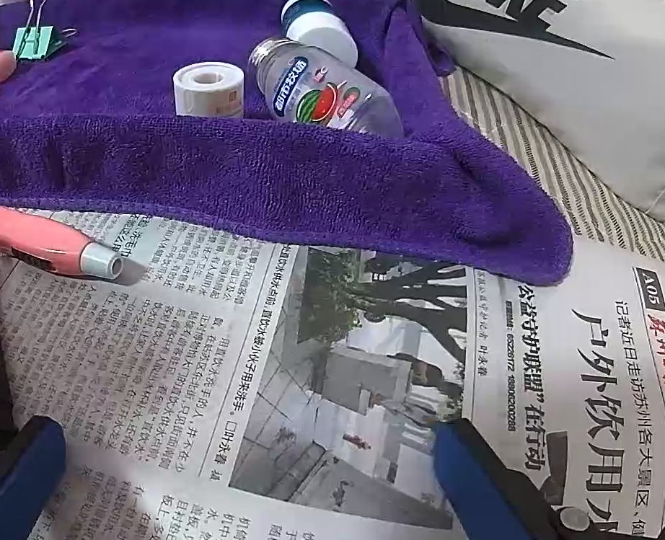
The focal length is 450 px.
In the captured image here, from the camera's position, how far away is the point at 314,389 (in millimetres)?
119

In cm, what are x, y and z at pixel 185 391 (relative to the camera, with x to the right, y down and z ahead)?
(-3.9, 3.3, 11.2)

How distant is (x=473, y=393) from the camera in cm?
12.4

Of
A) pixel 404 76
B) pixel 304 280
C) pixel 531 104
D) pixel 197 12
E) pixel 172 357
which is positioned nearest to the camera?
pixel 172 357

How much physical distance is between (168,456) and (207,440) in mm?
11

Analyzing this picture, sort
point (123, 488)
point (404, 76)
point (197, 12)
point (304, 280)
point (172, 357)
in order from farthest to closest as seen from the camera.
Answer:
1. point (197, 12)
2. point (404, 76)
3. point (304, 280)
4. point (172, 357)
5. point (123, 488)

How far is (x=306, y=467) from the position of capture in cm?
10.4

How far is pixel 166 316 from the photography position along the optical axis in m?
0.13

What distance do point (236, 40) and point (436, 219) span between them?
0.20 m

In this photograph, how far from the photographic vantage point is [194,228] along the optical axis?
150mm

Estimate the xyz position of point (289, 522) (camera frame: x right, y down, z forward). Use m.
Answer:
(-0.008, 0.060, 0.094)

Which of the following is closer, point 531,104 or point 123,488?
point 123,488

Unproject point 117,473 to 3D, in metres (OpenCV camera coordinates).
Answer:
(-0.053, 0.052, 0.094)

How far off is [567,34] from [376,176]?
0.17 m

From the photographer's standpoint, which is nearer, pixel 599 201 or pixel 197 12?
pixel 599 201

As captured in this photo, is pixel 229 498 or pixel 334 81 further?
pixel 334 81

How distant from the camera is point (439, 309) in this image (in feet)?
0.47

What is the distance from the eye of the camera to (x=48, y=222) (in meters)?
0.13

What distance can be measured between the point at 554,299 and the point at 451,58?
207 millimetres

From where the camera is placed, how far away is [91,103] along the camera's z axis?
195 mm

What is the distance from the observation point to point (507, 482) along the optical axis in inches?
3.06

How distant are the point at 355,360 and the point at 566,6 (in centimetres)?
22.4

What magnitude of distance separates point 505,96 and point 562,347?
19.6cm
